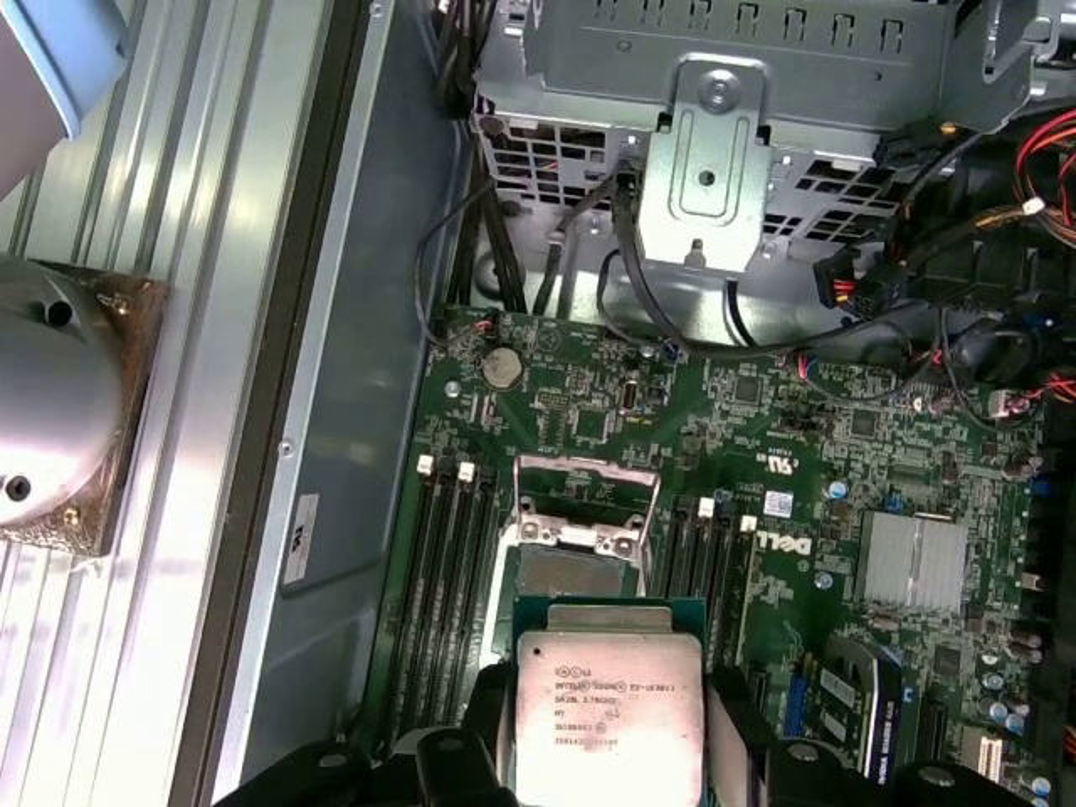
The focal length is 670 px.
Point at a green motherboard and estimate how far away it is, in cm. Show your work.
Pixel: (779, 474)
Endpoints: (394, 529), (1022, 571)
Size in the image = sqrt((1022 - 394)^2 + (571 - 529)^2) = 629 px
Real size ≈ 30.4 cm
Distance from the camera = focal length * real size / size in the image = 670 * 30.4 / 629 = 32.4 cm
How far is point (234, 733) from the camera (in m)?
0.185
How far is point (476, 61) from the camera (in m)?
0.274
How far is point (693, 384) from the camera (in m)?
0.334
